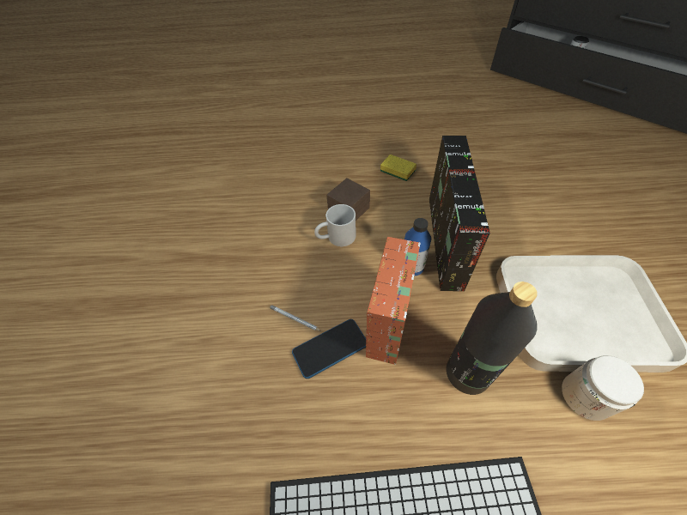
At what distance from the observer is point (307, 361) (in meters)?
0.73

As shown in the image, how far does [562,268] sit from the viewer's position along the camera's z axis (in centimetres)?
85.6

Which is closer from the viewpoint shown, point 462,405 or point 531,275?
point 462,405

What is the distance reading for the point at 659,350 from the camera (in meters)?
0.73

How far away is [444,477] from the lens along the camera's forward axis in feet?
1.97

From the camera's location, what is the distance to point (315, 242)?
93.8cm

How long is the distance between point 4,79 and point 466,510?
2.31m

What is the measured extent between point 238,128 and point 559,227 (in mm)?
1073

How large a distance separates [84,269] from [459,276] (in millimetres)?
932

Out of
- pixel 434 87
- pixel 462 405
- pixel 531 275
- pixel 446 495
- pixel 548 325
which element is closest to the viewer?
pixel 446 495

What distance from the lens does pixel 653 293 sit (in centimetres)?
76.7

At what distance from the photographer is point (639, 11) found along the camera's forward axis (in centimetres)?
109.5

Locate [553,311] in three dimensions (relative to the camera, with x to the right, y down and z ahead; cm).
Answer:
(46.5, 11.9, 78.8)

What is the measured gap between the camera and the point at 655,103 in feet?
3.73

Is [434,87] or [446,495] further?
[434,87]

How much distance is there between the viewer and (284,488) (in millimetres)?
596

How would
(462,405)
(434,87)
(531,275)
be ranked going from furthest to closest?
1. (434,87)
2. (531,275)
3. (462,405)

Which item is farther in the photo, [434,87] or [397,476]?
[434,87]

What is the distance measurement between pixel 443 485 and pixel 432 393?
15.4 cm

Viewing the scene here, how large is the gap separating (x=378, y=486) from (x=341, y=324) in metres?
0.31

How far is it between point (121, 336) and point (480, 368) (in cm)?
75.3

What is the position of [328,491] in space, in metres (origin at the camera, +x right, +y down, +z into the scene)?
(-0.025, 0.389, 0.591)

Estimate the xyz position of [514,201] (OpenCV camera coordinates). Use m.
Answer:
(0.482, -0.158, 1.001)
